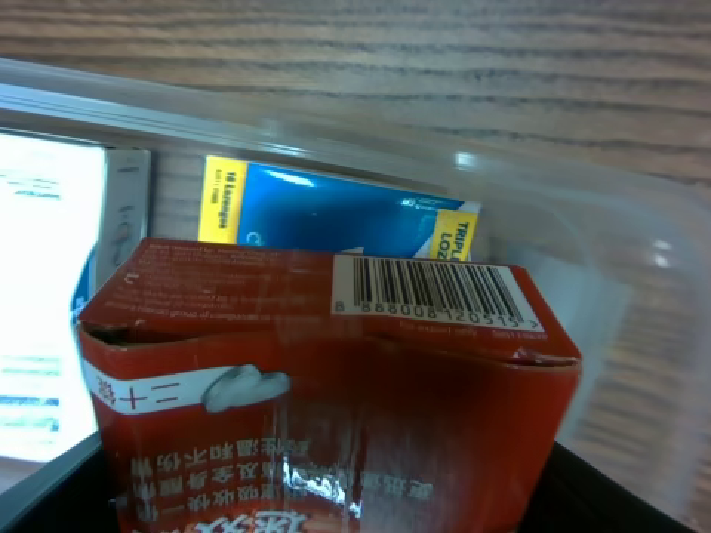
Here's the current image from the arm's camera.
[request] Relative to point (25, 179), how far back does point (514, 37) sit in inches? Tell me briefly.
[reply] Around 1.3 inches, I think.
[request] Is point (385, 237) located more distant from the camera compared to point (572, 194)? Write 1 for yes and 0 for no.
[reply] 0
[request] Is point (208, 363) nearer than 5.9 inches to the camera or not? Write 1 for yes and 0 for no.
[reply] 1
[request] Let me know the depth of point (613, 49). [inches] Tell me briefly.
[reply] Around 6.5 inches.
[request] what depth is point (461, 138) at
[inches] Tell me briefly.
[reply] 6.8 inches.
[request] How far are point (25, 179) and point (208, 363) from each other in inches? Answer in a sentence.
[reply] It comes to 4.3 inches.
